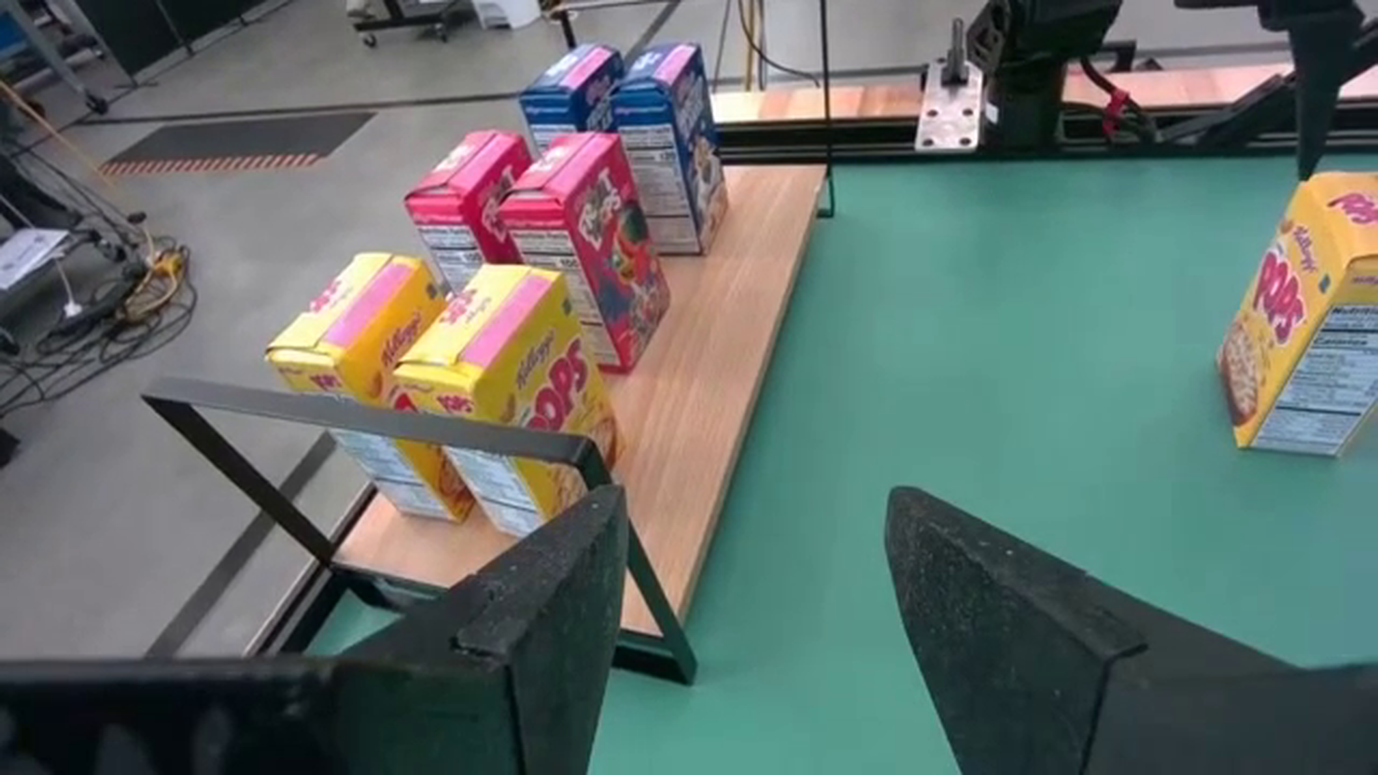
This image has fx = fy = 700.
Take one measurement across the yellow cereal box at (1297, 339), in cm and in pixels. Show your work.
Actual size ≈ 13.0 cm
Edge pixels: (1297, 190), (1297, 451)
Size in pixels = 451 - 190 = 261 px
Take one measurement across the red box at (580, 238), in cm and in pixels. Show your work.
Actual size ≈ 13.1 cm
Edge pixels: (550, 147), (624, 370)
Size in pixels = √((624 - 550)² + (370 - 147)²) = 235 px
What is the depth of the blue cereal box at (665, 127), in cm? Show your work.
Actual size ≈ 13.2 cm
Edge pixels: (652, 49), (686, 252)
Size in pixels = √((686 - 652)² + (252 - 49)²) = 206 px
Distance = focal length · actual size / size in pixels = 700 · 13.2 / 206 = 44.9 cm
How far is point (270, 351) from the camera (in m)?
0.298
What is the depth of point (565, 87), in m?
0.445
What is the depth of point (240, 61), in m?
4.223
